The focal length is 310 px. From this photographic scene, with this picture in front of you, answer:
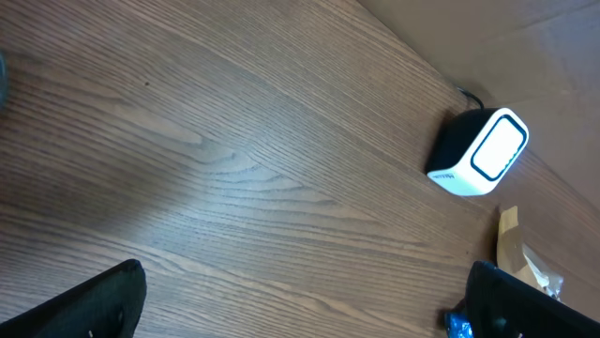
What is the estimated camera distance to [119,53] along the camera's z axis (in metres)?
0.287

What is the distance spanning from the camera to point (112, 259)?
11.34 inches

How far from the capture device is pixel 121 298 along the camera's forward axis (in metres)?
0.080

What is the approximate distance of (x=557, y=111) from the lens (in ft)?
1.527

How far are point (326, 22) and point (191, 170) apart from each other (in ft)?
0.815

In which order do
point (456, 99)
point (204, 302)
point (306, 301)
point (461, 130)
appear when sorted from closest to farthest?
1. point (204, 302)
2. point (306, 301)
3. point (461, 130)
4. point (456, 99)

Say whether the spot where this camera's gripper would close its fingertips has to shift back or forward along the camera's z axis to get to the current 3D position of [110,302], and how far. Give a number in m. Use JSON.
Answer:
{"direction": "back", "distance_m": 0.019}

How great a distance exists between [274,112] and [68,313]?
1.020ft

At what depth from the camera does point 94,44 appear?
27.7cm

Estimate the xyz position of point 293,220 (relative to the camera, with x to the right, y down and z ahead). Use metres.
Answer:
(-0.009, 0.061, 0.373)

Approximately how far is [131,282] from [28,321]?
26 millimetres

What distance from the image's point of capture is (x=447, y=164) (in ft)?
1.419

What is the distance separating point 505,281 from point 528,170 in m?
0.661

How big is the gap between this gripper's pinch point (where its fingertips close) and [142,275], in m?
0.046

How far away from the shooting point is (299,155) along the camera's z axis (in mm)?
374

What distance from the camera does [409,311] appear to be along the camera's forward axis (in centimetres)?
46.5

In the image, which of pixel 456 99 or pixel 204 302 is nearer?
pixel 204 302

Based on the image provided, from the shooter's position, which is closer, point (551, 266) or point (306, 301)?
point (306, 301)

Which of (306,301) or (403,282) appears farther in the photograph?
(403,282)

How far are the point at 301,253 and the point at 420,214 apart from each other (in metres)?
0.208

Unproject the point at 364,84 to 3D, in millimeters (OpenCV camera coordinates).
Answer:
(86, -116, 415)

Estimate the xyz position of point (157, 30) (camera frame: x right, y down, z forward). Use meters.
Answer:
(-0.143, -0.139, 0.300)

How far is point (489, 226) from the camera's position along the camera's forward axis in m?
0.550

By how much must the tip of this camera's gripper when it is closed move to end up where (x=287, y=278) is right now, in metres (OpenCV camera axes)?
(-0.016, 0.098, 0.277)

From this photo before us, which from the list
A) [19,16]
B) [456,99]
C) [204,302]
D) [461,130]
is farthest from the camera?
[456,99]

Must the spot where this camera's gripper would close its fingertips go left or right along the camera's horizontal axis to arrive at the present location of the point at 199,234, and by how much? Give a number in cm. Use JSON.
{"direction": "left", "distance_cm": 10.8}

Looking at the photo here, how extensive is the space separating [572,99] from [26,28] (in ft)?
2.111
